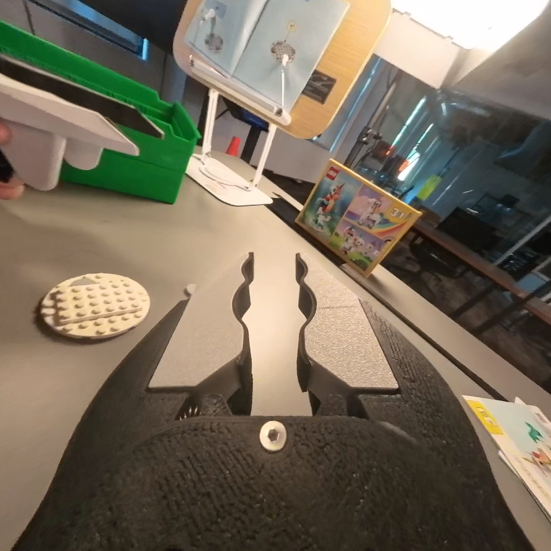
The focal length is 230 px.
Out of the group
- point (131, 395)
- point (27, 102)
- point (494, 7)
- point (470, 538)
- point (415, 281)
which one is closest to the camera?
point (470, 538)

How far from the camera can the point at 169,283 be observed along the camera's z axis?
22.3 cm

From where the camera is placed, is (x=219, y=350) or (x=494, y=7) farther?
(x=494, y=7)

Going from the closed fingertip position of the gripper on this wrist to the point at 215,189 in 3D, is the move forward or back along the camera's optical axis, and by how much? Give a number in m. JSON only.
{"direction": "forward", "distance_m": 0.284}

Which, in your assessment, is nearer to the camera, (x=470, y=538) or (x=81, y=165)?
(x=470, y=538)

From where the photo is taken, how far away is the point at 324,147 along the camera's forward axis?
459.0cm

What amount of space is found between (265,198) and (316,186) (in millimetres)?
130

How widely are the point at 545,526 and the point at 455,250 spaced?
1.988m

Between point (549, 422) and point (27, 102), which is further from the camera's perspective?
point (549, 422)

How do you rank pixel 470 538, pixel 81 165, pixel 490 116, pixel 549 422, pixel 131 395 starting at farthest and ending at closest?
pixel 490 116 > pixel 549 422 > pixel 81 165 > pixel 131 395 > pixel 470 538

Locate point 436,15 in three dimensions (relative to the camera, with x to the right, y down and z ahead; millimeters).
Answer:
(304, -491, 438)

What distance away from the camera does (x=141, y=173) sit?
0.292 metres

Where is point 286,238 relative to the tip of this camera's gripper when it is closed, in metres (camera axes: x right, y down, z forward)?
(0.020, -0.055, 0.272)

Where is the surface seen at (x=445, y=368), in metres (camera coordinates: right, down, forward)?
(0.239, 0.131, 0.324)

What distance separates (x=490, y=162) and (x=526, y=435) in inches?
243.93

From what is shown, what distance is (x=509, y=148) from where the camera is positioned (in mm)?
4311

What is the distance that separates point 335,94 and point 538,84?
16.525 ft

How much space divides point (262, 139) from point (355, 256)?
3.512 metres

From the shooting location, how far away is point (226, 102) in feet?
4.474

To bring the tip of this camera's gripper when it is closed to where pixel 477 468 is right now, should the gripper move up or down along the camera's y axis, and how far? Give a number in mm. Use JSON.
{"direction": "down", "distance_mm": 54}

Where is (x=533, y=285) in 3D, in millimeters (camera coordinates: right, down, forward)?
(5267, 214, 4717)

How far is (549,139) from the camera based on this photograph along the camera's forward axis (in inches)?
155.38

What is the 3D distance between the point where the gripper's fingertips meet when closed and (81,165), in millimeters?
188

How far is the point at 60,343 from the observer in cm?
14.7

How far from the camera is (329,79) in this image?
1.234ft

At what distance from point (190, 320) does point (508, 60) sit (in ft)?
17.495

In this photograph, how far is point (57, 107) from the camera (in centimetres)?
12.8
